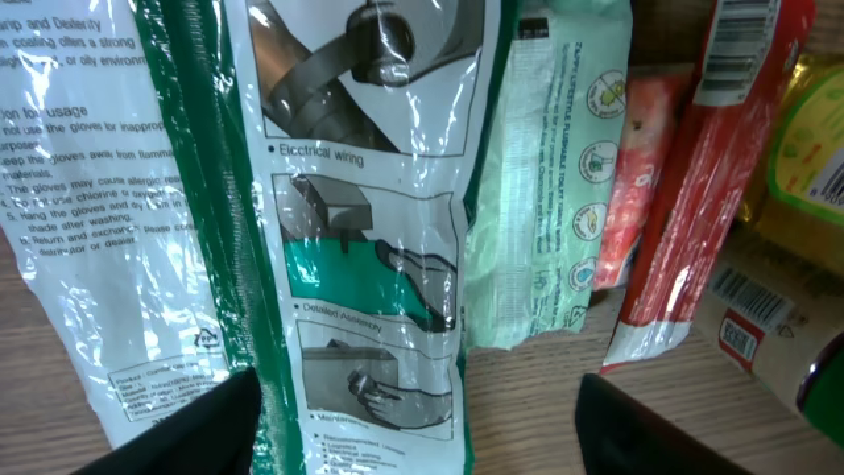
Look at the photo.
1. What distance lies between the small barcode at (743, 57) and the tips of the gripper? Report lengths in centimeters. Number only.
11.8
